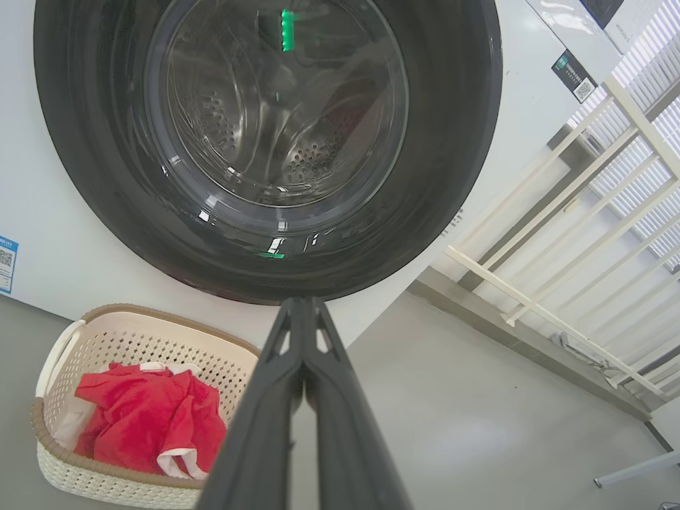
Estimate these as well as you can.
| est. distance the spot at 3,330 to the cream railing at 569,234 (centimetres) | 216.5 |
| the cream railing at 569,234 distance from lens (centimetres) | 182.1 |
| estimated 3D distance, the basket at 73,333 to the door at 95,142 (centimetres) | 22.3 |
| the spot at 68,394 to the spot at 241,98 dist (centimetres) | 41.7 |
